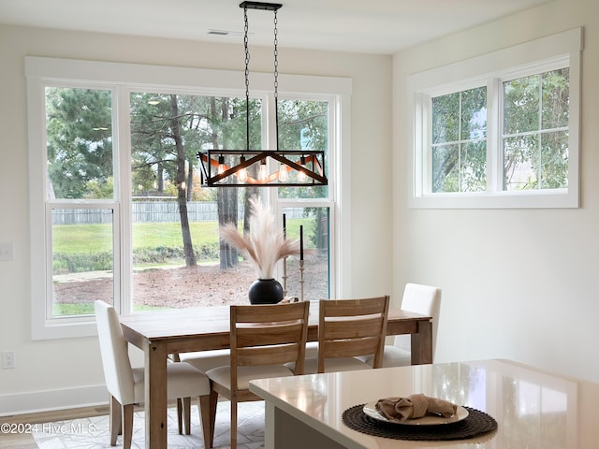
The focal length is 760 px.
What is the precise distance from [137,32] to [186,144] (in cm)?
88

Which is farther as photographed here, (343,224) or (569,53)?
(343,224)

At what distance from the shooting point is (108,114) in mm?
5379

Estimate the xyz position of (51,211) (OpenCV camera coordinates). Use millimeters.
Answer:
(-1690, -86, 5199)

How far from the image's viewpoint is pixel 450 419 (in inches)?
71.7

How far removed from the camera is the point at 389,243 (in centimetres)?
621

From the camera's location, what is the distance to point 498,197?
4.96 m

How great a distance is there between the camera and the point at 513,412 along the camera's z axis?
6.36 ft

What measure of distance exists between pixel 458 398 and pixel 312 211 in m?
3.99

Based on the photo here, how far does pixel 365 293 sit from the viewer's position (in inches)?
242

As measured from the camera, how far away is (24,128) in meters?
5.08

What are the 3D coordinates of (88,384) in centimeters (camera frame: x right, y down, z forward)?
(-147, 112, 530)

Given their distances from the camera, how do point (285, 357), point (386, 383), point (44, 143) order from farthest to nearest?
point (44, 143), point (285, 357), point (386, 383)

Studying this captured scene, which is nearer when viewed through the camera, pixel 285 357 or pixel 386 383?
pixel 386 383

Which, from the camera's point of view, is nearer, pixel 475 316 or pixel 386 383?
pixel 386 383

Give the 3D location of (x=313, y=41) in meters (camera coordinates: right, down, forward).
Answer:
(0.10, -1.34, 5.57)

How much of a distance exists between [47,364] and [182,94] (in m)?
2.13

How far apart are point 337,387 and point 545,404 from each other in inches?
22.8

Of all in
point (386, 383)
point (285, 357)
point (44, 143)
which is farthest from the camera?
point (44, 143)

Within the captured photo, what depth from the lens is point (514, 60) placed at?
4840 millimetres

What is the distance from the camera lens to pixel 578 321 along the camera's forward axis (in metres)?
4.36

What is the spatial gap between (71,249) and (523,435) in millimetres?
4130

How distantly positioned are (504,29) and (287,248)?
6.59ft
